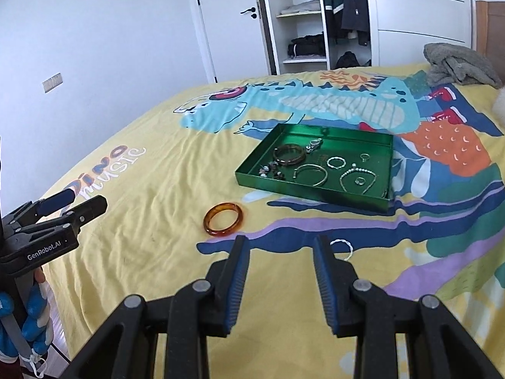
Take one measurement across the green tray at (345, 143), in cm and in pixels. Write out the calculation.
Actual size ≈ 30.8 cm
Edge pixels: (248, 156), (390, 173)
Apparent size = √((390 - 248)² + (173 - 156)²) = 143 px
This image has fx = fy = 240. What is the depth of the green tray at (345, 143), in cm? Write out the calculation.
Depth = focal length × actual size / apparent size = 240 × 30.8 / 143 = 51.7 cm
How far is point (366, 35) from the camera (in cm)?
142.6
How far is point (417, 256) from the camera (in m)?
0.280
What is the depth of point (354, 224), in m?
0.357
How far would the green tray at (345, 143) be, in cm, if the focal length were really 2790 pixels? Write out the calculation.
Depth = focal length × actual size / apparent size = 2790 × 30.8 / 143 = 600.9 cm
